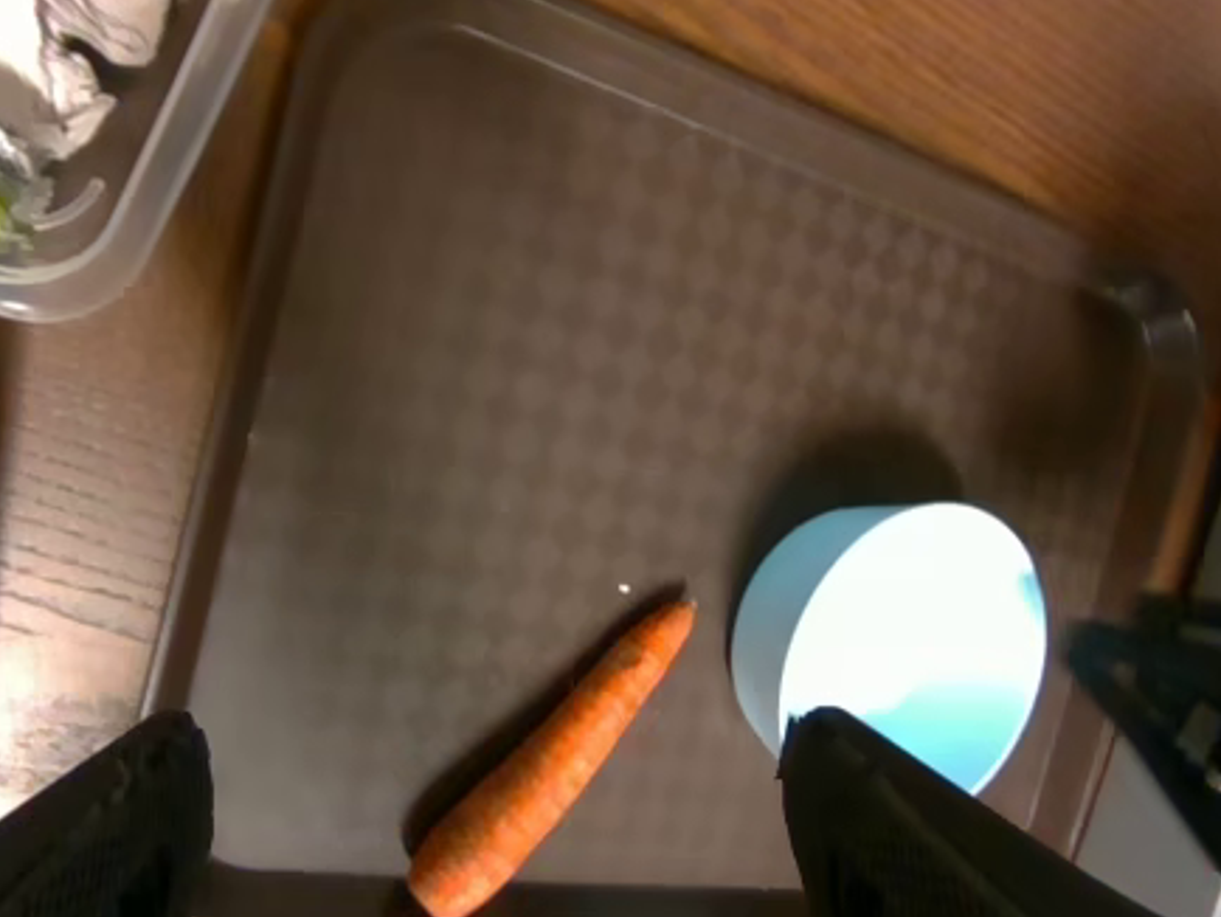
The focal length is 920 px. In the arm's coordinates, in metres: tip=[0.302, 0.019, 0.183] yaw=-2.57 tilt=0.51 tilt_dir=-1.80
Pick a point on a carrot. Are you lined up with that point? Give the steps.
Carrot: pixel (488, 836)
Spot straight below the gripper: (245, 480)
Error right in the image ≈ 0.070 m
Error up in the image ≈ -0.114 m
Image right, in the arm's axes = (cos(yaw), sin(yaw)) = (cos(-2.57), sin(-2.57)) = (-0.841, -0.541)
Image up, in the arm's axes = (-sin(yaw), cos(yaw)) = (0.541, -0.841)
Move = error right * image right + error up * image up = 0.070 * (-0.841, -0.541) + (-0.114) * (0.541, -0.841) = (-0.121, 0.058) m
Target = tip + move = (0.302, 0.019) + (-0.121, 0.058) = (0.181, 0.077) m
Length of the move = sqrt((-0.121)^2 + 0.058^2) = 0.134 m
Lined up (within 0.02 m)? 0.134 >= 0.02, so no
